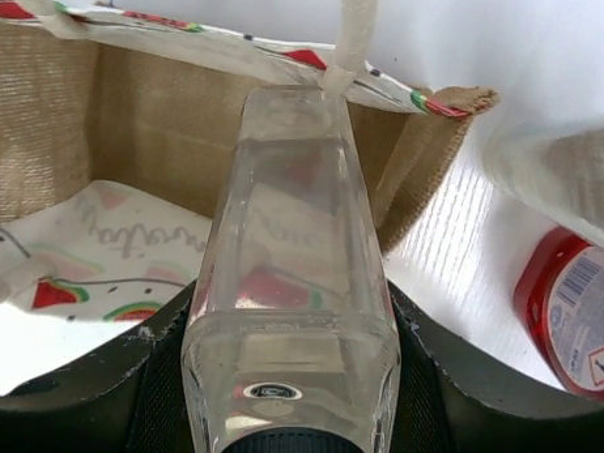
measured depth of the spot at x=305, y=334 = 0.09m
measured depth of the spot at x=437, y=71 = 0.32m
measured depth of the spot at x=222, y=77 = 0.33m
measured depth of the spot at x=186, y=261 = 0.26m
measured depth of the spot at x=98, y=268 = 0.25m
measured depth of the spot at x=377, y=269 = 0.12m
